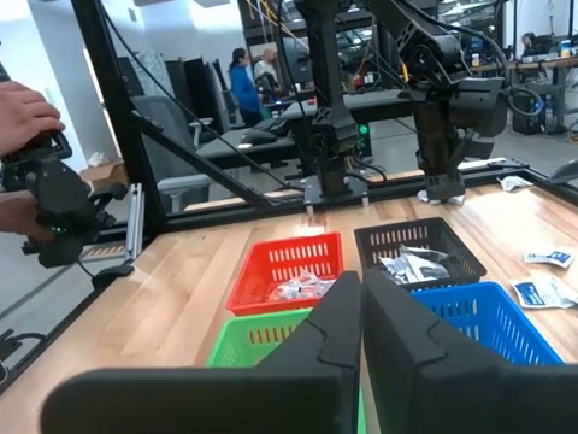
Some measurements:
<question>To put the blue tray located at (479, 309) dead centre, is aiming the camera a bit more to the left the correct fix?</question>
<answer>no</answer>
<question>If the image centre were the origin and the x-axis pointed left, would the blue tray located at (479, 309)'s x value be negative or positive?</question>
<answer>negative</answer>
